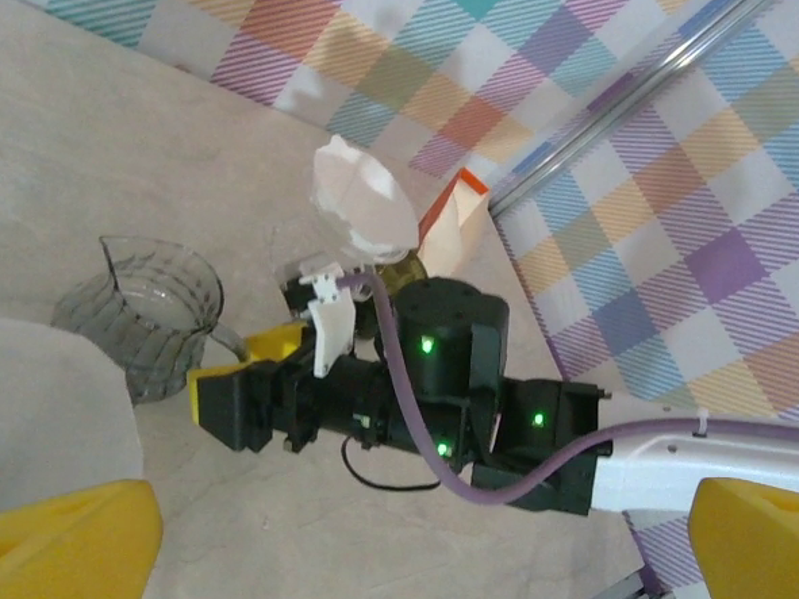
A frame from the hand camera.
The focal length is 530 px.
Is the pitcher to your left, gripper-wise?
Yes

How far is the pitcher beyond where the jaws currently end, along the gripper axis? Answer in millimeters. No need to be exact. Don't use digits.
Two hundred sixty-eight millimetres

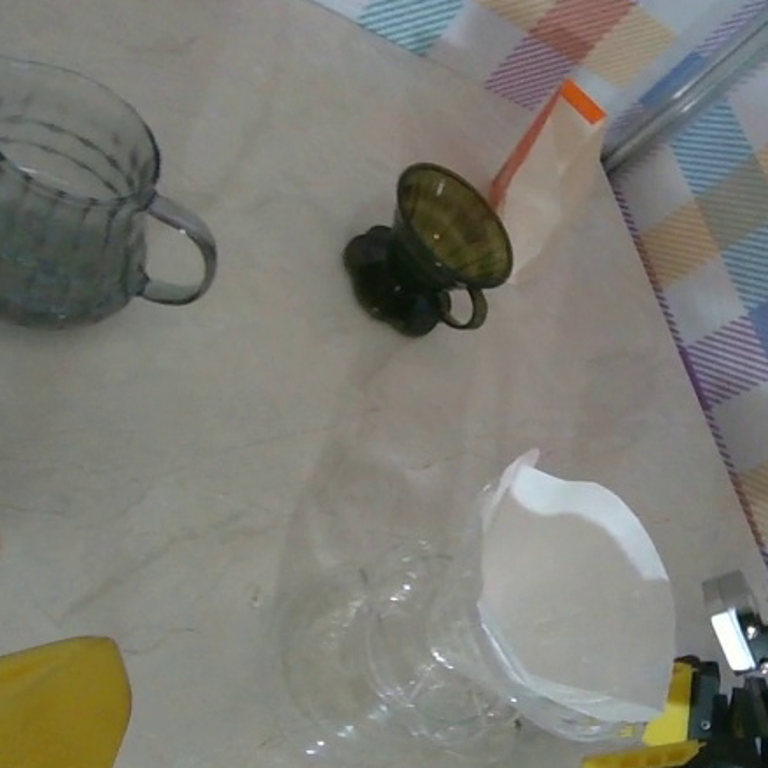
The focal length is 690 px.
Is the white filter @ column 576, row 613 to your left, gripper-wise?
No

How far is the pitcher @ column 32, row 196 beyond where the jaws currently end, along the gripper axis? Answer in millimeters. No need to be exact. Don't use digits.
Two hundred thirty-three millimetres

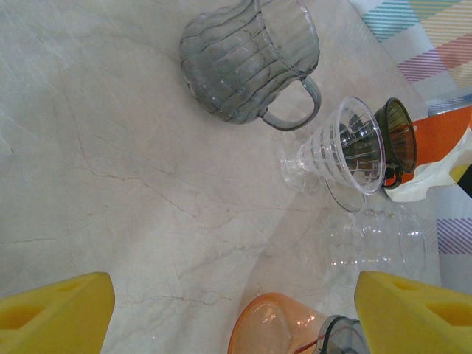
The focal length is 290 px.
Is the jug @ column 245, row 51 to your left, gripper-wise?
No

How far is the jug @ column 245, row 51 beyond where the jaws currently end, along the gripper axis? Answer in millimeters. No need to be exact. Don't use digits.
One hundred seventy-four millimetres

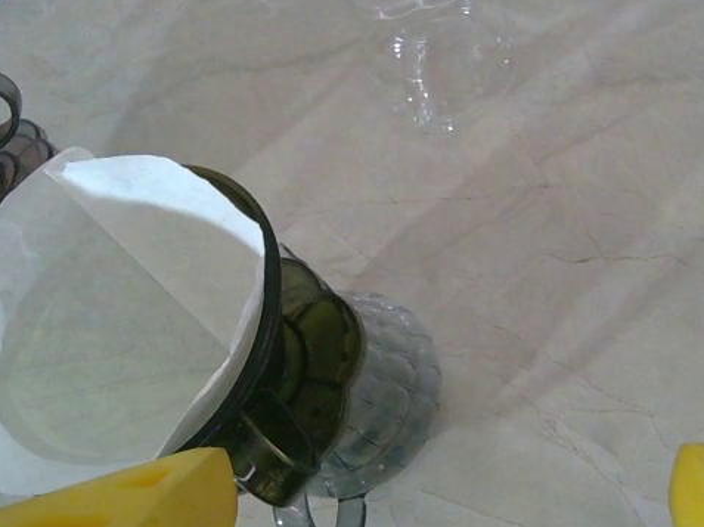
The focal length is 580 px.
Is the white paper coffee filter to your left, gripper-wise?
Yes

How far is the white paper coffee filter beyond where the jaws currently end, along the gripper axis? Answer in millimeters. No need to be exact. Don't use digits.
One hundred ten millimetres

